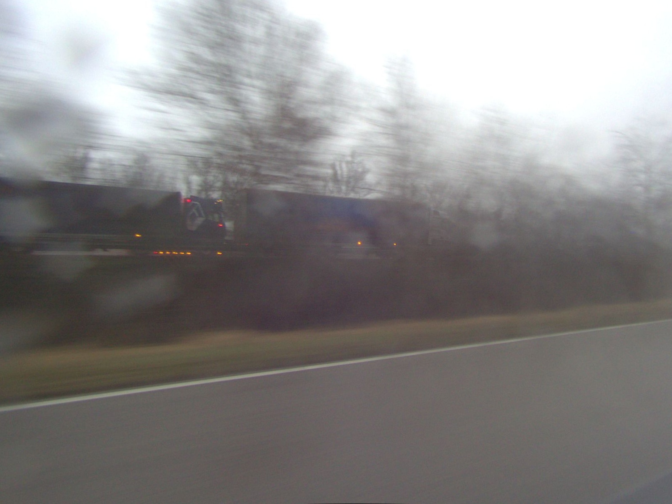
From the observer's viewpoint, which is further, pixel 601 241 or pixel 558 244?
pixel 601 241

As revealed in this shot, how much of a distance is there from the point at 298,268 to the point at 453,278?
4833mm

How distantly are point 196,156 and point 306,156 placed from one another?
12.9 ft

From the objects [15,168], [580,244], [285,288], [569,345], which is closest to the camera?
[569,345]

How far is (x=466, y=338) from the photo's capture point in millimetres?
7215

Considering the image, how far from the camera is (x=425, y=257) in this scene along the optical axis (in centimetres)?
1255

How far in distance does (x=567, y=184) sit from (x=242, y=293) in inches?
525

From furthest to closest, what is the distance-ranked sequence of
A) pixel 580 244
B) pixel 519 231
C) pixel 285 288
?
1. pixel 580 244
2. pixel 519 231
3. pixel 285 288

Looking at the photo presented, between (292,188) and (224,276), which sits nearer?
(224,276)

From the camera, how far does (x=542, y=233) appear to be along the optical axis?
15349 mm

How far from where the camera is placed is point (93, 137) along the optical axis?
1235 centimetres

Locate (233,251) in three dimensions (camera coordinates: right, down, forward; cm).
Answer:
(-278, -2, 1147)

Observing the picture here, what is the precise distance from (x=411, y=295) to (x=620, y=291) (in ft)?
36.3

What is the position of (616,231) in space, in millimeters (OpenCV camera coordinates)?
(12861, -925, 18270)

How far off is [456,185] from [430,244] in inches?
82.8

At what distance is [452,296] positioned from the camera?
1244 cm

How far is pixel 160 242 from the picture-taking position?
975 cm

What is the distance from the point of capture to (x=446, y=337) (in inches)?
295

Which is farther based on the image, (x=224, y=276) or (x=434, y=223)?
(x=434, y=223)

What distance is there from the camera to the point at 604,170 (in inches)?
745

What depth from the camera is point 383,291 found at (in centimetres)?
1136

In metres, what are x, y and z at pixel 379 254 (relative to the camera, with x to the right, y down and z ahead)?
(1.32, 0.06, 12.31)

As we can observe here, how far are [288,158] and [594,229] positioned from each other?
14203 millimetres
